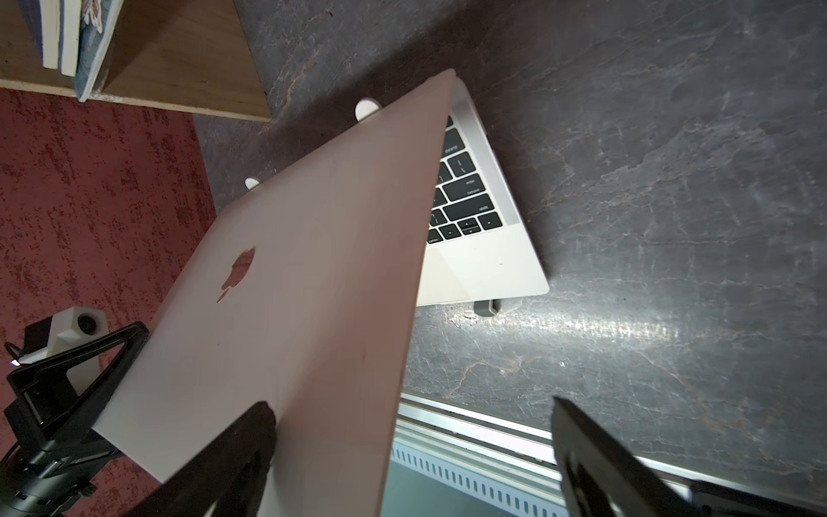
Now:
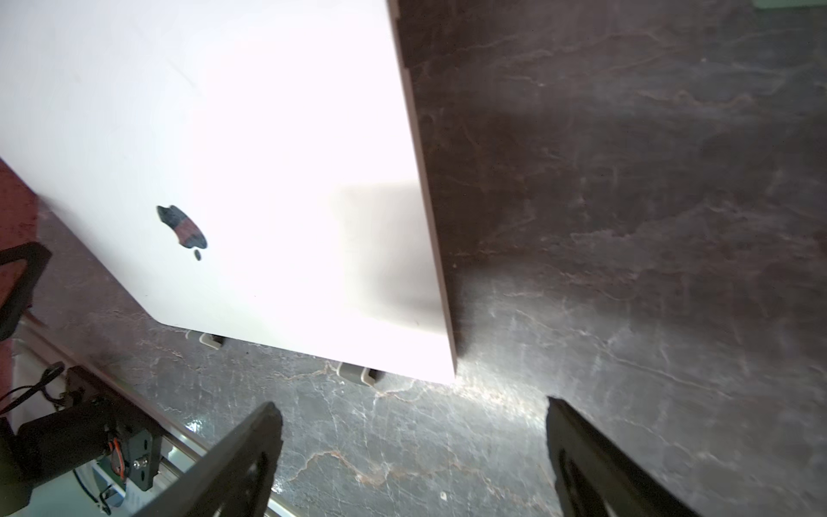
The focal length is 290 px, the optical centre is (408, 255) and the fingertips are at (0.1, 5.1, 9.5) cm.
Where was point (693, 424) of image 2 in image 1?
[713, 266]
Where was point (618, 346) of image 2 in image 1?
[651, 235]
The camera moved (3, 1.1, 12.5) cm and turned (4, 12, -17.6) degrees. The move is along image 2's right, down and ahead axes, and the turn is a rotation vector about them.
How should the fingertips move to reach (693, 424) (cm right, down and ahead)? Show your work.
In image 1: (713, 266)
Lens distortion: small
Corrected for the turn = (713, 266) rotated by (-4, -12, 17.6) degrees = (594, 353)
Parallax in x = 594 − 693 = -99 px
Pixels from centre = 594 − 408 = 186 px
Depth = (focal length × move right − pixels from centre × move ahead) / parallax = (290 × 3 − 186 × 12.5) / (-99) = (870 − 2325) / (-99) = -1455 / (-99) = 14.7 cm
Right of the camera ≈ 14.5 cm
Down from the camera ≈ 8.0 cm
Offset = (right, down, depth) − fingertips = (14.5, 8.0, 14.7) − (0.1, 5.1, 9.5) = (14.4, 2.9, 5.2) cm
Between the fingers? no
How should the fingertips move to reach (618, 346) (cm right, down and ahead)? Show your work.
In image 1: (651, 235)
Lens distortion: small
Corrected for the turn = (651, 235) rotated by (-4, -12, 17.6) degrees = (556, 313)
Parallax in x = 556 − 618 = -62 px
Pixels from centre = 556 − 408 = 148 px
Depth = (focal length × move right − pixels from centre × move ahead) / parallax = (290 × 3 − 148 × 12.5) / (-62) = (870 − 1850) / (-62) = -980 / (-62) = 15.8 cm
Right of the camera ≈ 11.5 cm
Down from the camera ≈ 4.6 cm
Offset = (right, down, depth) − fingertips = (11.5, 4.6, 15.8) − (0.1, 5.1, 9.5) = (11.4, -0.5, 6.3) cm
Between the fingers? no
